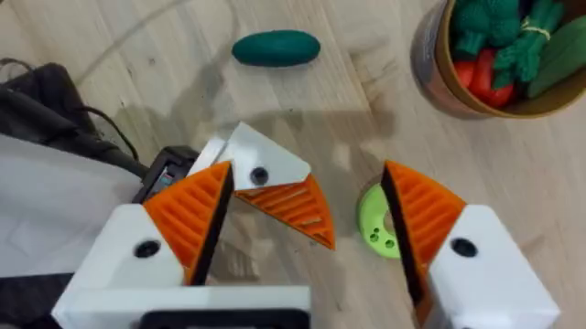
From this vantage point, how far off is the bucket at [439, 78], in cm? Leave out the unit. 29.9
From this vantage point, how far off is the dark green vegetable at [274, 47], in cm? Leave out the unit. 33.2
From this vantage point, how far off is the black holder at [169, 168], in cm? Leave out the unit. 18.7
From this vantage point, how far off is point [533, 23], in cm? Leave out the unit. 29.3
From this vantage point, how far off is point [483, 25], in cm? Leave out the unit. 28.9
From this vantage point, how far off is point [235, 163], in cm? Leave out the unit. 19.5
